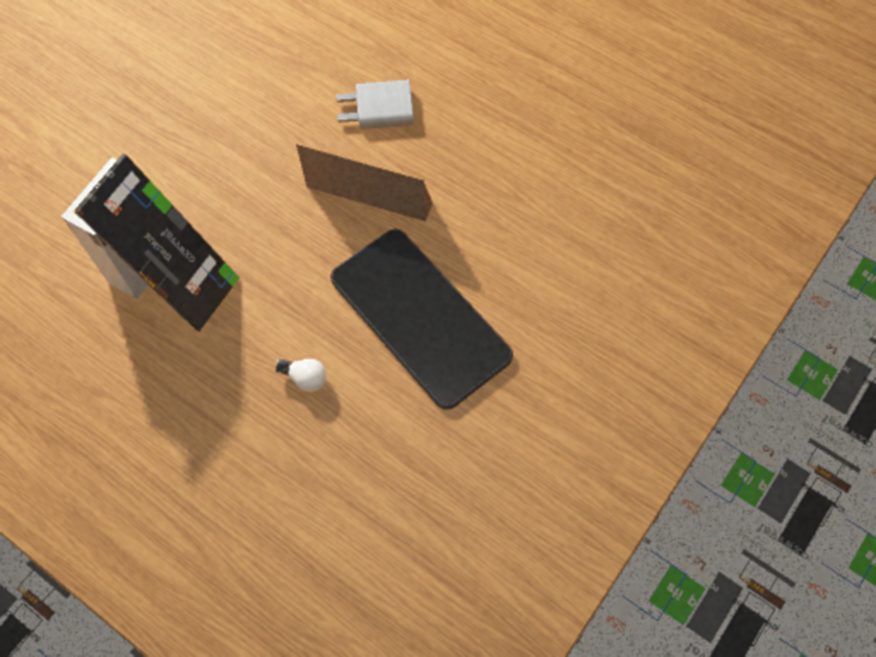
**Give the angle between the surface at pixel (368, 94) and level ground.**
About 0°.

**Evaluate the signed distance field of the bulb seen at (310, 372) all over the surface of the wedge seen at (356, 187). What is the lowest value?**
About 0.15 metres.

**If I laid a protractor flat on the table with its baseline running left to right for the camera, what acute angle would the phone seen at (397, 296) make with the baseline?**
About 51°.

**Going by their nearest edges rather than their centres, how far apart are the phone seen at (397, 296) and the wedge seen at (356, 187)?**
About 0.02 metres.

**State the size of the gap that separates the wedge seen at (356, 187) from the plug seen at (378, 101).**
About 0.05 metres.

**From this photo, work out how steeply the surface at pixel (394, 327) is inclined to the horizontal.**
About 0°.

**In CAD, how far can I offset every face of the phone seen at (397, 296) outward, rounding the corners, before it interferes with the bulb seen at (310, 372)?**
About 0.05 metres.

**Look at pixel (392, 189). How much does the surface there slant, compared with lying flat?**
About 90°.

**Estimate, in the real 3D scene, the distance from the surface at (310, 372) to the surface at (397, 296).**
About 0.10 metres.

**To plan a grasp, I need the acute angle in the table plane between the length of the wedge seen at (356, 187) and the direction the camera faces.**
About 69°.

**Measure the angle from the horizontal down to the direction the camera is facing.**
About 66°.

